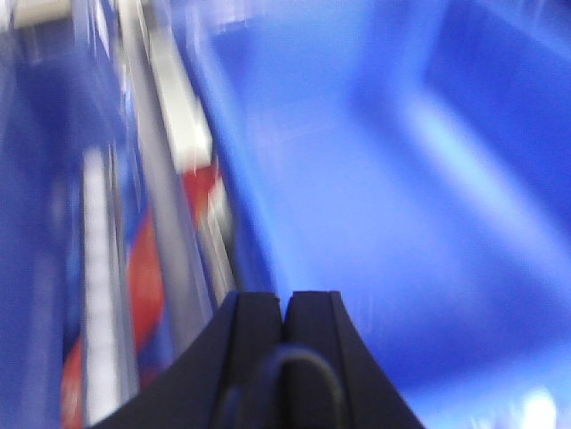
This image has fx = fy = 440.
the point at [506, 18] or the point at [567, 160] nearer camera:
the point at [567, 160]
camera-to-point at [558, 179] distance:
44 cm
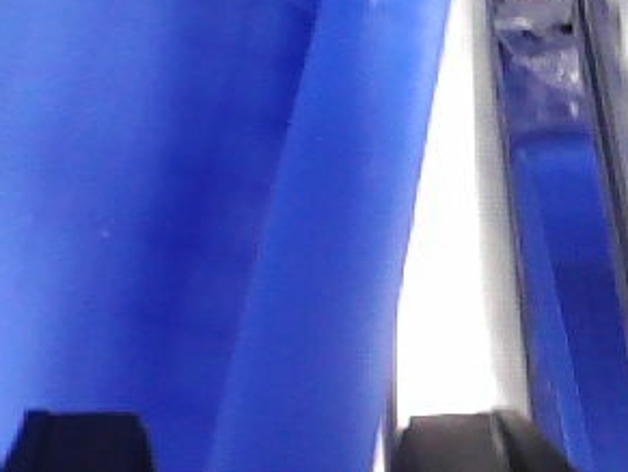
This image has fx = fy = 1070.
the point at [385, 104] or the point at [516, 453] nearer camera:
the point at [516, 453]
camera-to-point at [201, 401] distance:
30 cm
